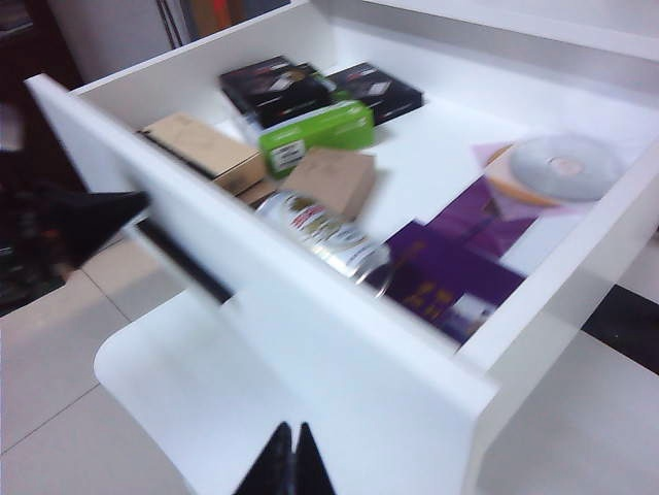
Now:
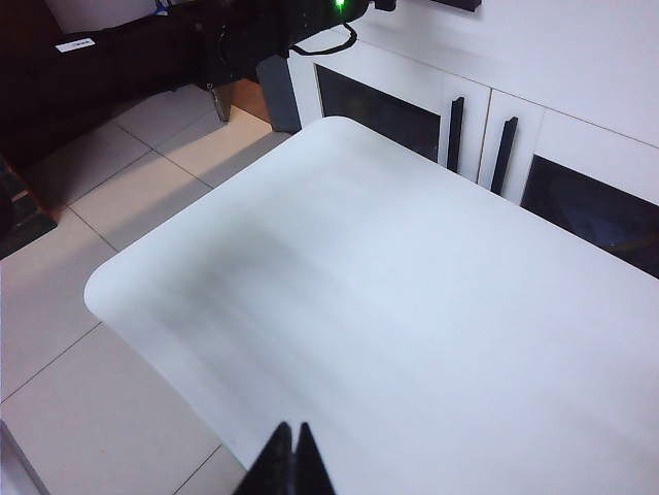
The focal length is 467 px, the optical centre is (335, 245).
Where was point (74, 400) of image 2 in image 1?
[64, 466]
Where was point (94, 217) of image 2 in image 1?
[101, 276]
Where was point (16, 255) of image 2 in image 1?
[21, 311]
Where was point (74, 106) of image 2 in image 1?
moved
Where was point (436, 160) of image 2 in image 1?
hidden
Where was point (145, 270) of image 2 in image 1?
[156, 339]
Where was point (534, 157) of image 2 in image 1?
hidden
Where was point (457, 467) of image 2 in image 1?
out of view
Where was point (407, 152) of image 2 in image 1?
hidden
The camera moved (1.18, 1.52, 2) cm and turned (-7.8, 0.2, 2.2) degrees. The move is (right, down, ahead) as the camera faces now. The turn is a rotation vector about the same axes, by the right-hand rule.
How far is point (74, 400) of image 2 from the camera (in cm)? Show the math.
Match in image 1: (64, 466)
Lens distortion: small
Without the rotation = (64, 466) rotated by (7.8, -0.2, -2.2) degrees = (83, 402)
Disparity in x = 83 − 74 = 9 px, too small to triangulate
Depth ≈ 135.4 cm
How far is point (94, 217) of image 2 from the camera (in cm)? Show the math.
Match in image 1: (101, 276)
Lens distortion: small
Without the rotation = (101, 276) rotated by (7.8, -0.2, -2.2) degrees = (99, 221)
Disparity in x = 99 − 94 = 5 px, too small to triangulate
Depth ≈ 180.0 cm
